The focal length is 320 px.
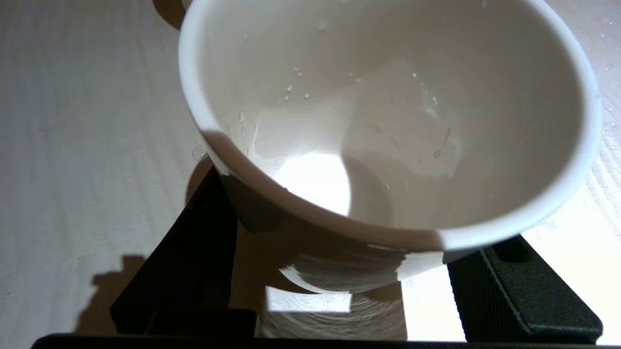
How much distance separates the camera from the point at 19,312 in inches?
5.03

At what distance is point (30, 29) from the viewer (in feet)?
0.64

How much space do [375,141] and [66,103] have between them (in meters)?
0.17

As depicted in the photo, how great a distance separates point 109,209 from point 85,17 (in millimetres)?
140

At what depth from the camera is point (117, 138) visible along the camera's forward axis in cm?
16.9

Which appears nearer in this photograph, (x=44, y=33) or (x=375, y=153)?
(x=375, y=153)

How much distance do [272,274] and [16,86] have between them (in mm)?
178

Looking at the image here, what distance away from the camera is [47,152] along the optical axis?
0.526 ft

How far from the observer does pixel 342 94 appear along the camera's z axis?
135 millimetres

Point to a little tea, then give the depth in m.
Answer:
[368, 194], 0.162 m

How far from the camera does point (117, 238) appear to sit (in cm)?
14.6

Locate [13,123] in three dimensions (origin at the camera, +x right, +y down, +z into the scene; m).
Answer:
(-0.157, -0.029, 0.165)

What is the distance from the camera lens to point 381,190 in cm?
16.1

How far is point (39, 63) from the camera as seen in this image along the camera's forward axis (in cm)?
18.4

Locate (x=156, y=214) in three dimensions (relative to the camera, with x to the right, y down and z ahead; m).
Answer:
(-0.075, 0.017, 0.153)

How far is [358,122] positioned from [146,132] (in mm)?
115

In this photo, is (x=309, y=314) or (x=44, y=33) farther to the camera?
(x=44, y=33)
